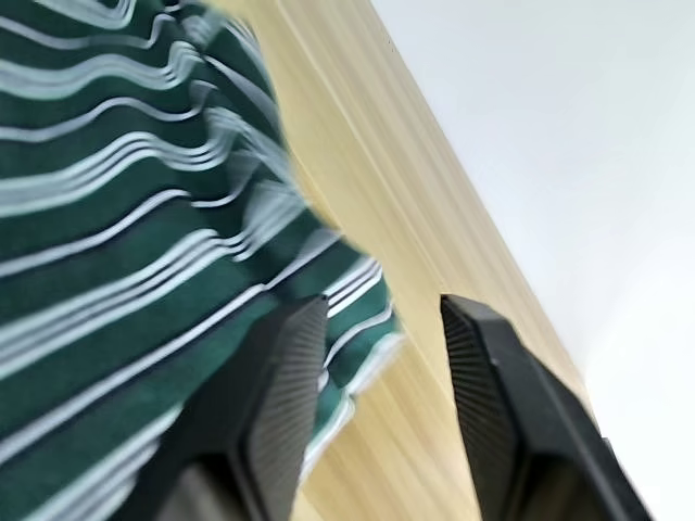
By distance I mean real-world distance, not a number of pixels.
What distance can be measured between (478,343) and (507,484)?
0.085ft

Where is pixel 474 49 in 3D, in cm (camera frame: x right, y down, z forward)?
(18.9, -35.6, 51.1)

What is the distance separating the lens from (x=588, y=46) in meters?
0.458

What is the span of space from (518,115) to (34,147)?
23.20 inches

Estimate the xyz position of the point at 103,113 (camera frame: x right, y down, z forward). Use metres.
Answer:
(-0.123, -0.082, 0.163)

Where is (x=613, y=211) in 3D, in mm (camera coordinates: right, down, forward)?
(414, -108, 524)

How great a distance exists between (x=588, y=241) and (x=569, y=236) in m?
0.029

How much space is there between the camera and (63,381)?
12.1 centimetres

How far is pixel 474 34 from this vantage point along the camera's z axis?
0.503 metres

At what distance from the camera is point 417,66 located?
0.549 m

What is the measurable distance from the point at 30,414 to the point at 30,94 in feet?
0.442

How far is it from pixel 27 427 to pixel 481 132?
621 mm

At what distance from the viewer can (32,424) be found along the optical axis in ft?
0.361

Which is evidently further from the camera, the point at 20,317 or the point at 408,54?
the point at 408,54

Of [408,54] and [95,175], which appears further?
[408,54]

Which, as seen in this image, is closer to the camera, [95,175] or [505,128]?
[95,175]

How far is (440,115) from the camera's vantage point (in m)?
0.562

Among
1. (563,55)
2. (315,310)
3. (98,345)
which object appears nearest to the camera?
(315,310)

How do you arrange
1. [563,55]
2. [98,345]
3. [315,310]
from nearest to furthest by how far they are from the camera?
1. [315,310]
2. [98,345]
3. [563,55]

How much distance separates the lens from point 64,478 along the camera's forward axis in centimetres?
11.1

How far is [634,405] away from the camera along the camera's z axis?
61.8 cm

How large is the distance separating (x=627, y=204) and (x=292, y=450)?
2.108ft

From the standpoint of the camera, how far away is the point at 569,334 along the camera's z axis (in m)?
0.622
